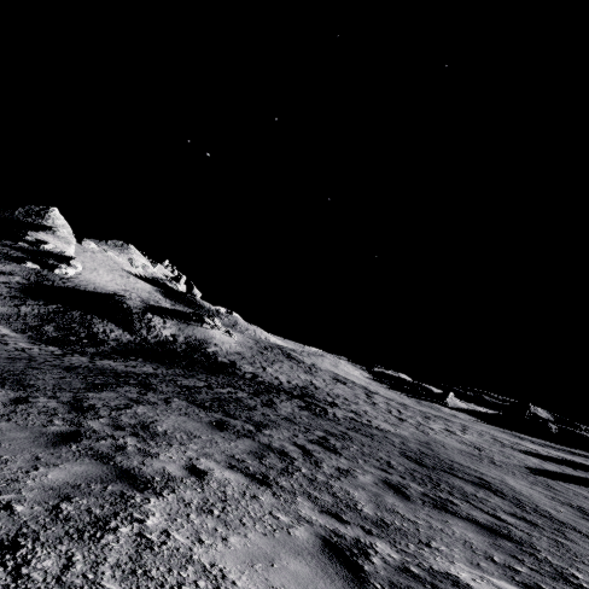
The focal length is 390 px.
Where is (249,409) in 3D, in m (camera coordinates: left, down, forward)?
(1.52, 3.90, 12.60)

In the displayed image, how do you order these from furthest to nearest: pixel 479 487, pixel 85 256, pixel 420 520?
pixel 85 256, pixel 479 487, pixel 420 520

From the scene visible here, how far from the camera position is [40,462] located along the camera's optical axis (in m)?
4.16

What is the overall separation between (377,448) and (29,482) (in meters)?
9.70

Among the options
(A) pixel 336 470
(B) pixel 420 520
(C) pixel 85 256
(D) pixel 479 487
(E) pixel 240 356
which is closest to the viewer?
(B) pixel 420 520

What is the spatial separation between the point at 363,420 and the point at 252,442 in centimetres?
1023

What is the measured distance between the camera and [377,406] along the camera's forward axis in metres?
26.6

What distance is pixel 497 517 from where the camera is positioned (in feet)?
24.1

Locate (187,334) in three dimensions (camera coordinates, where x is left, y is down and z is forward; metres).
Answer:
(10.95, 4.31, 38.80)

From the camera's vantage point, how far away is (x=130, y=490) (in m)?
3.91

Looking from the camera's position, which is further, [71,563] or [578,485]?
[578,485]

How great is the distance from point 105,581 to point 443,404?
65.0 metres

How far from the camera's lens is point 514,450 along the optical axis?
74.1 ft

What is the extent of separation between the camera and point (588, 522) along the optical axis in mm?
9156

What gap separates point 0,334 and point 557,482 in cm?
2772

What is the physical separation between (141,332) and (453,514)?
32023 millimetres

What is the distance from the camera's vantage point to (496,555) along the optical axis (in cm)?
522

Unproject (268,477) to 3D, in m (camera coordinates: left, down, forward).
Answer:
(0.43, 2.98, 6.07)

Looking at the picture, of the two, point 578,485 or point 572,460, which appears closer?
point 578,485

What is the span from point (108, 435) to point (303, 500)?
3320 millimetres

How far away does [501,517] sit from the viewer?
7.44m

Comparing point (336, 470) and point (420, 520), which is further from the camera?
point (336, 470)

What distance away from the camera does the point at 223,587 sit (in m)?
2.60
